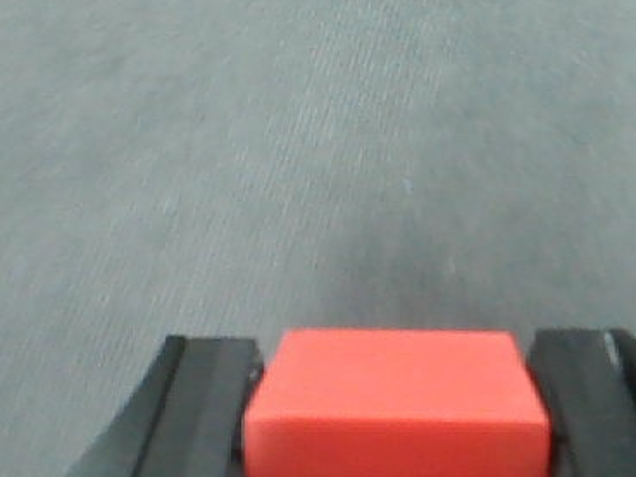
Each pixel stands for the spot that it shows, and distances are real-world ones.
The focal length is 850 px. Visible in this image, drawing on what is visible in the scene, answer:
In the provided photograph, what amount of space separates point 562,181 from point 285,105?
0.10 m

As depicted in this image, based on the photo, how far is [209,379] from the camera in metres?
0.10

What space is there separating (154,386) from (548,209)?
21.8 cm

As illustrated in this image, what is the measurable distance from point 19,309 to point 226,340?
0.653ft

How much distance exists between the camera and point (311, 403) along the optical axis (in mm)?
97

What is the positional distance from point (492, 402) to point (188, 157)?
0.22 metres

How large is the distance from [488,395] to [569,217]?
209mm

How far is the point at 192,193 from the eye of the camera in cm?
29.9

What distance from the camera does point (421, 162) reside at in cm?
30.0

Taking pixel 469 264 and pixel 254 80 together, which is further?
pixel 254 80

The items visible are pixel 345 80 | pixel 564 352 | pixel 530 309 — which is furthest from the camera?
pixel 345 80

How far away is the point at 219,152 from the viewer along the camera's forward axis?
0.996 ft

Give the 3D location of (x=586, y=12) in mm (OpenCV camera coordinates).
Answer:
(104, -87, 317)

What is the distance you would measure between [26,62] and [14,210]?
0.06m

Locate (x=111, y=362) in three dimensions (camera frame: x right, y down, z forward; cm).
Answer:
(-6.5, 3.9, 28.3)

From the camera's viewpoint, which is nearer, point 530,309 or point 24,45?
point 530,309

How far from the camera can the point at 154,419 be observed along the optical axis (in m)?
0.10

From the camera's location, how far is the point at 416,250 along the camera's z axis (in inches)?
11.46

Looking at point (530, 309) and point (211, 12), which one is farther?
point (211, 12)

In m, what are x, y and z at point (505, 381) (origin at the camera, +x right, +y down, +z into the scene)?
(0.022, 0.017, 0.101)

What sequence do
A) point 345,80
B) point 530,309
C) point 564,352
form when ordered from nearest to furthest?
point 564,352 < point 530,309 < point 345,80

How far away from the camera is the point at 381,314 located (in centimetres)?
28.5

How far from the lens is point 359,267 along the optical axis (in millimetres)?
290
